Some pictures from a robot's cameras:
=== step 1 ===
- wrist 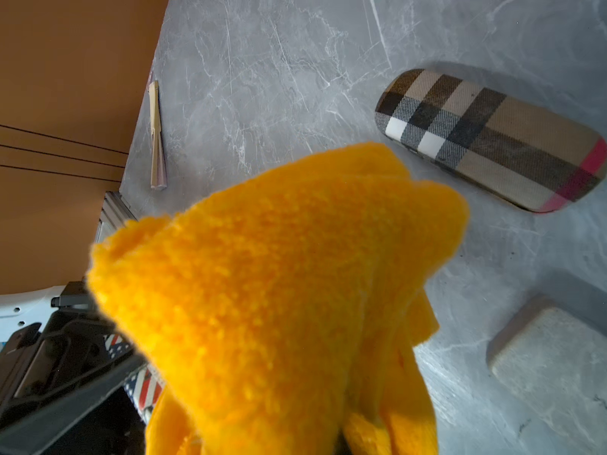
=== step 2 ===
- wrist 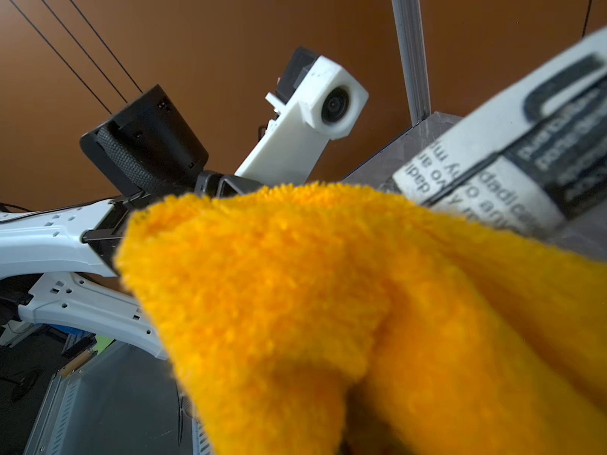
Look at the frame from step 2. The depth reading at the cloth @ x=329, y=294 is 4.7 centimetres.
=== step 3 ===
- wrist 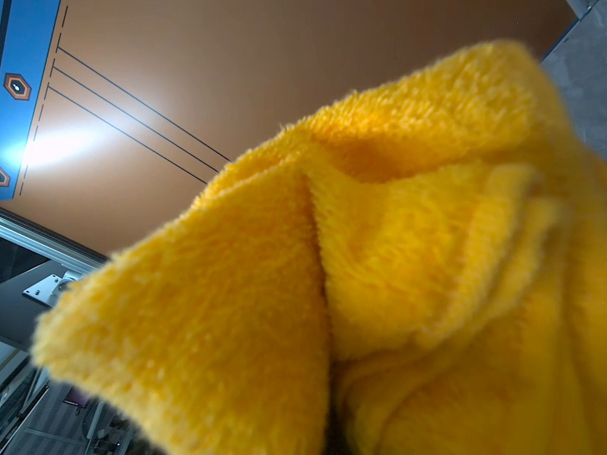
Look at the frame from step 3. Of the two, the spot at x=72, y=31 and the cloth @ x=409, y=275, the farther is the spot at x=72, y=31.
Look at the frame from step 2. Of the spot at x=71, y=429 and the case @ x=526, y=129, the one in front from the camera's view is the case @ x=526, y=129.
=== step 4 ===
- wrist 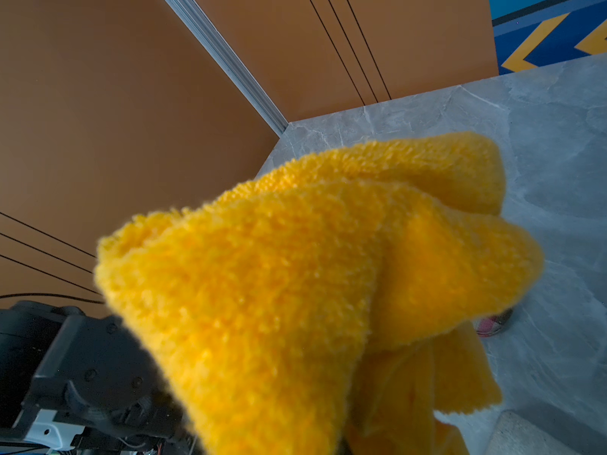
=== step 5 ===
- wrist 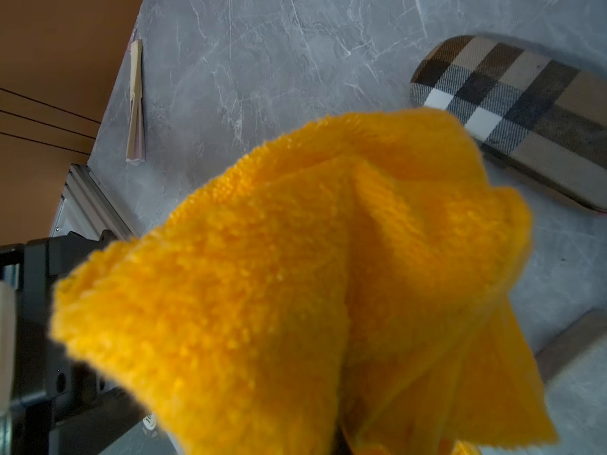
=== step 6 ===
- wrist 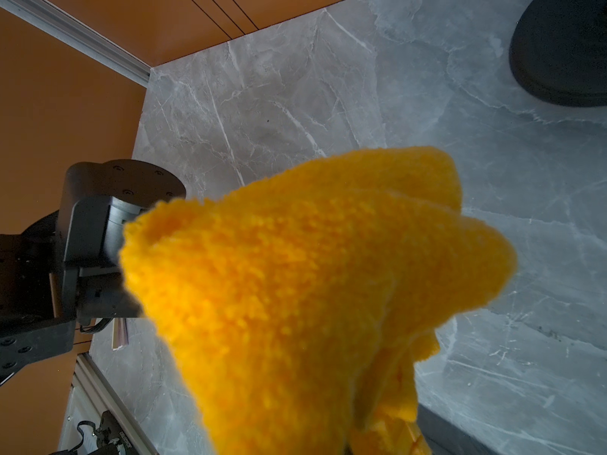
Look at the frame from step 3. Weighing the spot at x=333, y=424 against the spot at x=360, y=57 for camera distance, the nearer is the spot at x=333, y=424.
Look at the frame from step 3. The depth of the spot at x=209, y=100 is 49.9 centimetres.
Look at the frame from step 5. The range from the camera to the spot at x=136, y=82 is 42.1 centimetres.
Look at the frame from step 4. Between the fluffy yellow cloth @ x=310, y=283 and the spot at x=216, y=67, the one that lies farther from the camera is the spot at x=216, y=67.
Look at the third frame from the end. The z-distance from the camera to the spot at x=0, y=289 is 52.5 centimetres.
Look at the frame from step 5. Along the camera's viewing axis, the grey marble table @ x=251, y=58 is 32.2 centimetres out.
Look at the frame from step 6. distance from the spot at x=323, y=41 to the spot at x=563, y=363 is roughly 40.9 centimetres
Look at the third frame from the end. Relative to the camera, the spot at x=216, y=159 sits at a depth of 78.0 centimetres.
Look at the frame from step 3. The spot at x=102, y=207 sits 57.2 centimetres from the camera.
